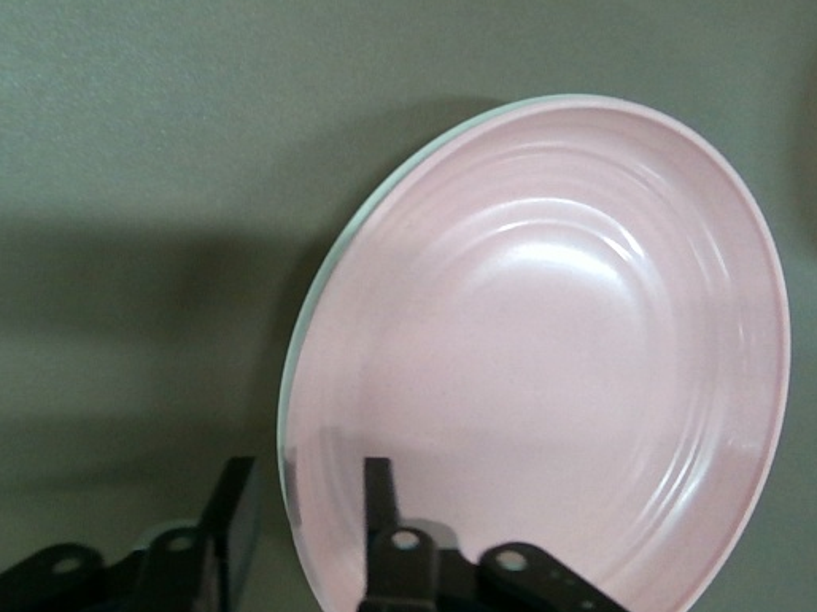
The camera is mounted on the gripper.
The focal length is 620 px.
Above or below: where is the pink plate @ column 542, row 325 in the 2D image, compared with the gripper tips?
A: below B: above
B

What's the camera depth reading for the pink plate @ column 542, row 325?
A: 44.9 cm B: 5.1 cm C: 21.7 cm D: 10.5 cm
C

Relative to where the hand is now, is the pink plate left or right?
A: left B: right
B

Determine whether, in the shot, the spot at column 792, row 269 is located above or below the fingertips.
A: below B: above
B

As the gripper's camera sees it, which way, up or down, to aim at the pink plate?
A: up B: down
A

